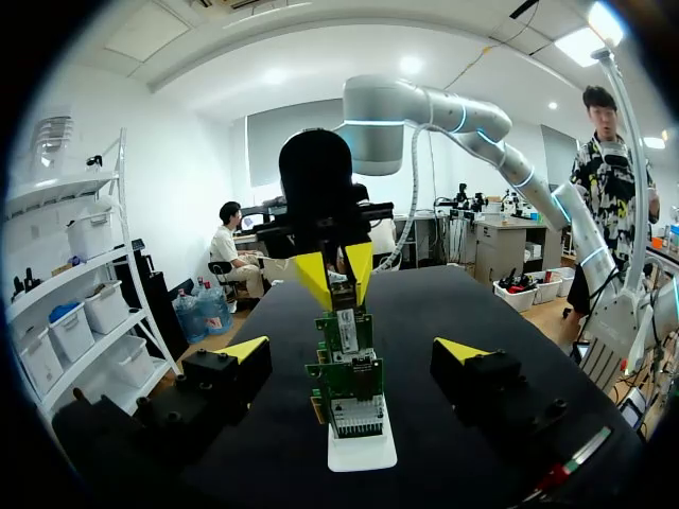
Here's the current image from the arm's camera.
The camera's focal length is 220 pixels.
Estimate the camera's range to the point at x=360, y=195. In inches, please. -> roughly 8.7 inches
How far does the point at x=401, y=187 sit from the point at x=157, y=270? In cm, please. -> roughly 317.7 centimeters
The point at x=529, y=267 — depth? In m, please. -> roughly 1.798 meters
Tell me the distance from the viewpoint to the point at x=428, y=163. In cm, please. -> roughly 286.9 centimeters
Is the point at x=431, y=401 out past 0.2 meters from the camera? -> yep
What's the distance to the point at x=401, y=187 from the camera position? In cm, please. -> roughly 294.2 centimeters
